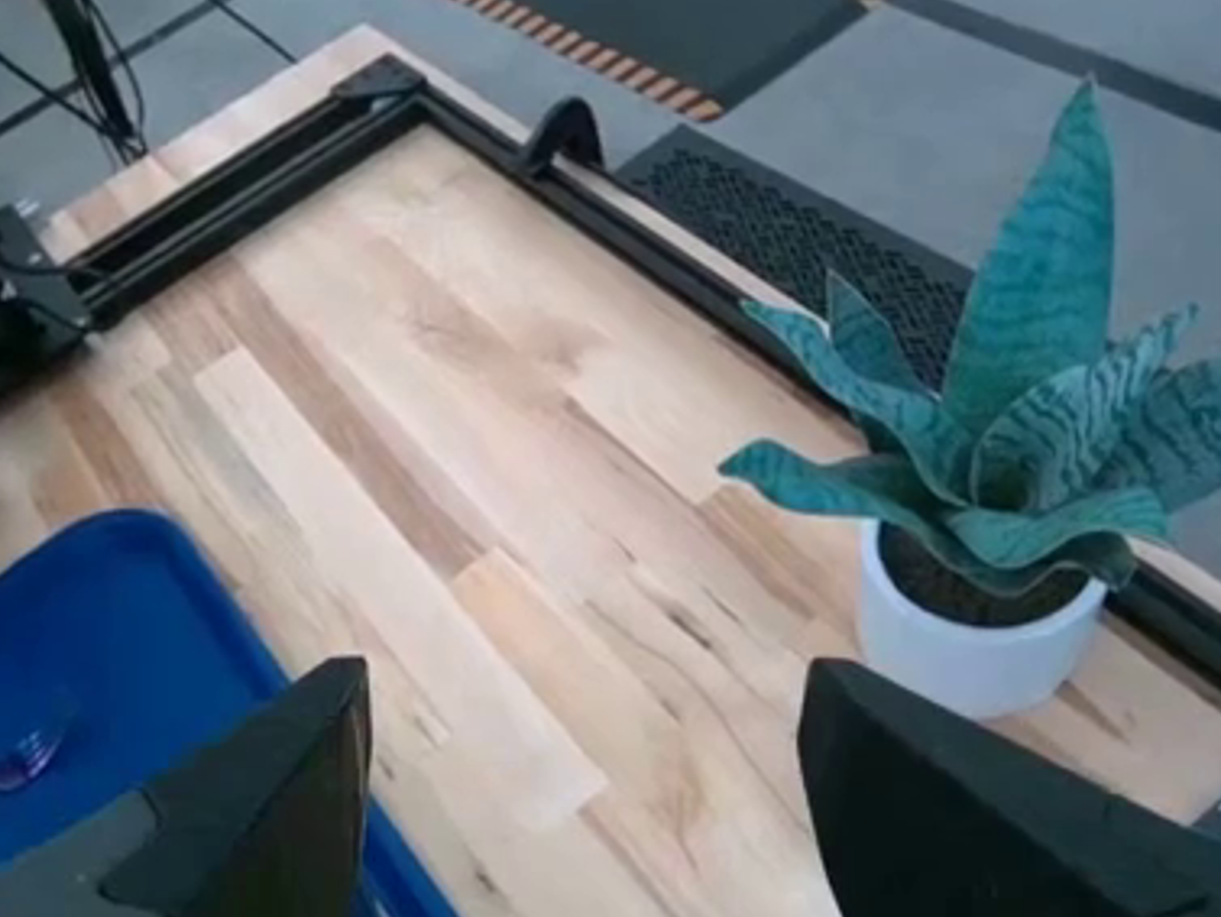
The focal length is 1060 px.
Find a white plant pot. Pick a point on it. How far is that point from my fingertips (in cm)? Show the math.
Where the fingertips would meet: at (593, 716), depth ≈ 10.9 cm
White plant pot: at (986, 672), depth ≈ 44.1 cm
Forward = object depth - fingertip depth = 44.1 - 10.9 = 33.2 cm
Right of the fingertips ≈ 19.7 cm
Down from the fingertips ≈ 3.9 cm
Total distance = sqrt(forward^2 + right^2 + down^2) = sqrt(33.2^2 + 19.7^2 + 3.9^2) = 38.8 cm
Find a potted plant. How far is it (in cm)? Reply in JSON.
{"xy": [1038, 461], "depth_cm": 38.1}
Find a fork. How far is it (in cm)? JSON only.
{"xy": [21, 763], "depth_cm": 58.5}
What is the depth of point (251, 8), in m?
3.10
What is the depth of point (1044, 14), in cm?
219.8
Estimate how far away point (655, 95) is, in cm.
237.7
